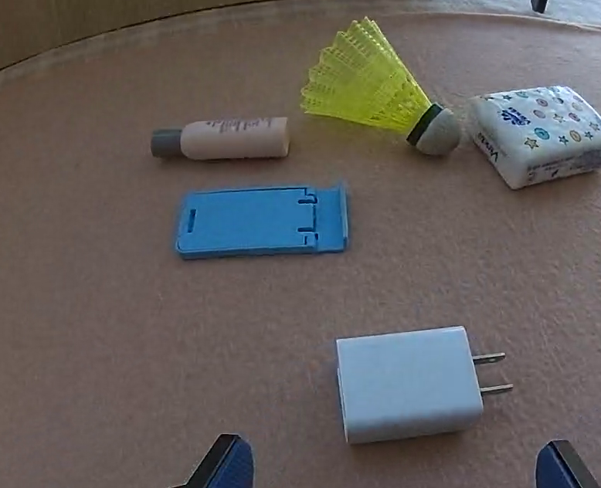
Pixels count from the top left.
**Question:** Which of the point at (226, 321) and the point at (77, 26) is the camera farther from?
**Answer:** The point at (77, 26)

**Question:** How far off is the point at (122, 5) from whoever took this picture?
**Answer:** 347mm

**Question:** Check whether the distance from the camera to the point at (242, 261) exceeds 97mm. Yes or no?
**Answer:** Yes

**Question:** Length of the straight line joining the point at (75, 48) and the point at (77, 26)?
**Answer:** 20mm

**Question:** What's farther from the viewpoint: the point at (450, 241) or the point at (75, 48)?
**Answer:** The point at (75, 48)

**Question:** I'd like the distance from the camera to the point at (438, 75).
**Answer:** 291mm

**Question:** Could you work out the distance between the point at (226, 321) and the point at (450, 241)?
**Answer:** 105mm

